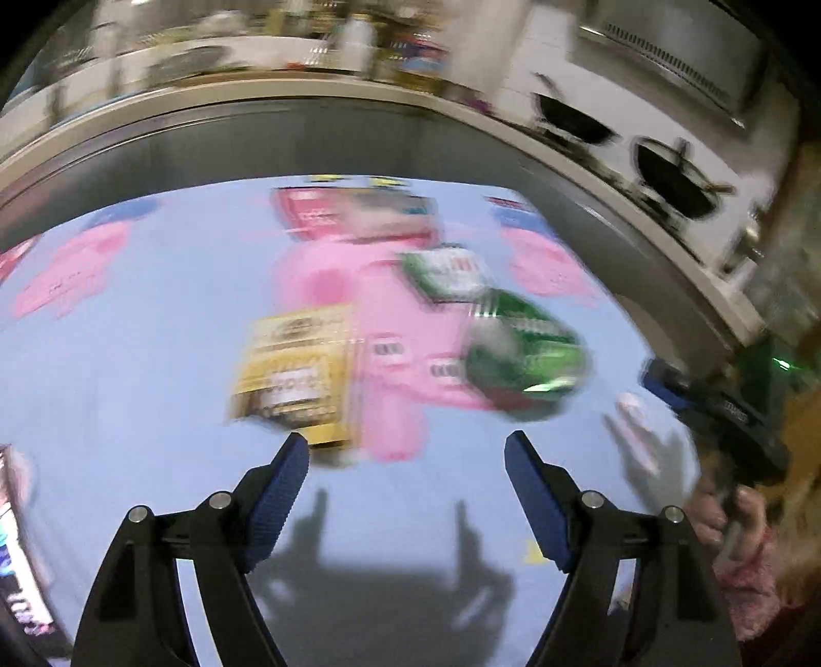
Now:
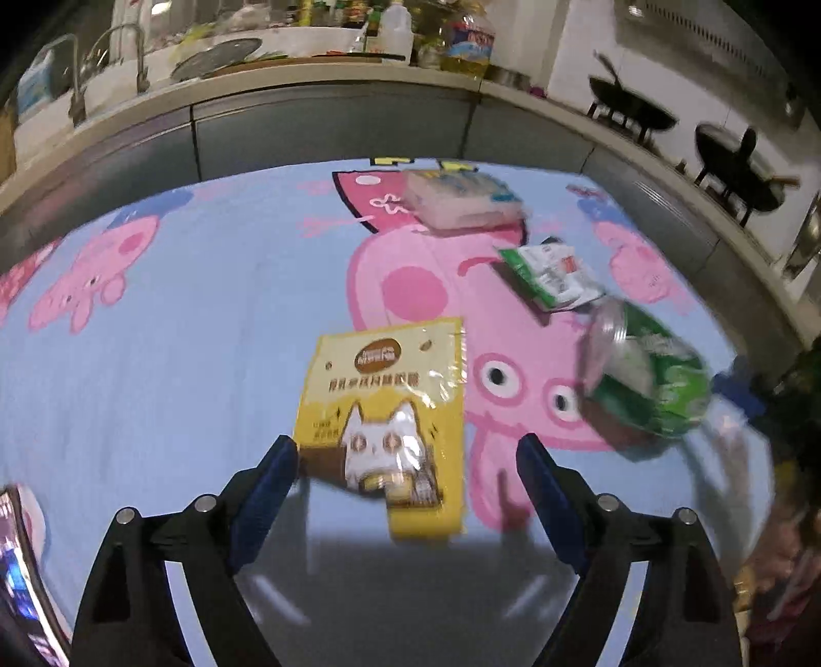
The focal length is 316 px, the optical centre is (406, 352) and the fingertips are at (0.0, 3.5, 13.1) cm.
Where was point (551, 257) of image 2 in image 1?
[445, 258]
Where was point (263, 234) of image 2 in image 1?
[215, 241]
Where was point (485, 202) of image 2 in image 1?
[400, 215]
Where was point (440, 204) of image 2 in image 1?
[360, 217]
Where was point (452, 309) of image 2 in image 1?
[358, 299]
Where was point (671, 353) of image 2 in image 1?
[541, 331]
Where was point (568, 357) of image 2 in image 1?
[450, 336]
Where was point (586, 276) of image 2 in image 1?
[479, 273]
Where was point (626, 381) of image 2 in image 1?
[490, 351]
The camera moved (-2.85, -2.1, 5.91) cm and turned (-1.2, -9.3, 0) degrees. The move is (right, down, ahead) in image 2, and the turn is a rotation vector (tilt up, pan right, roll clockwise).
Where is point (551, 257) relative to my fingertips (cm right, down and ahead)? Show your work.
Same point in image 1: (445, 258)
Lens distortion: too large to triangulate
Estimated depth ≈ 21.8 cm
Right of the camera ≈ 11.3 cm
Down from the camera ≈ -7.4 cm
From the fingertips = (right, down, depth) - fingertips = (11.3, -7.4, 21.8) - (0.0, 3.5, 13.1) = (11.3, -10.9, 8.7) cm
Between the fingers? no
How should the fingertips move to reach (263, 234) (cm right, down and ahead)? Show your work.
Same point in image 1: (215, 241)
Lens distortion: too large to triangulate
Estimated depth ≈ 22.2 cm
Right of the camera ≈ -11.4 cm
Down from the camera ≈ -9.4 cm
From the fingertips = (right, down, depth) - fingertips = (-11.4, -9.4, 22.2) - (0.0, 3.5, 13.1) = (-11.4, -12.9, 9.1) cm
Between the fingers? no
